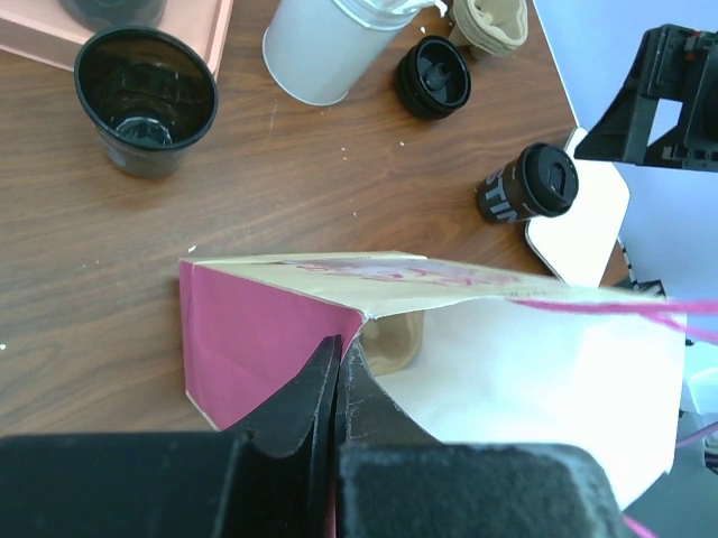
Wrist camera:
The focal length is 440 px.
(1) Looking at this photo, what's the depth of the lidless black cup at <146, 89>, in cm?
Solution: 34.0 centimetres, roughly.
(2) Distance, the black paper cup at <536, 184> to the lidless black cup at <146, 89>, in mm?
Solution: approx 388 millimetres
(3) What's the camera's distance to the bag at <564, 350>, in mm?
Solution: It's 275 millimetres away.
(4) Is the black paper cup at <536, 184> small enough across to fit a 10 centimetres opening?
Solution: yep
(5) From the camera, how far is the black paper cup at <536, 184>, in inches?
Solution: Around 18.8 inches.
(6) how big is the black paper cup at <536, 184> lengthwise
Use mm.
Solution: I'd say 117 millimetres.
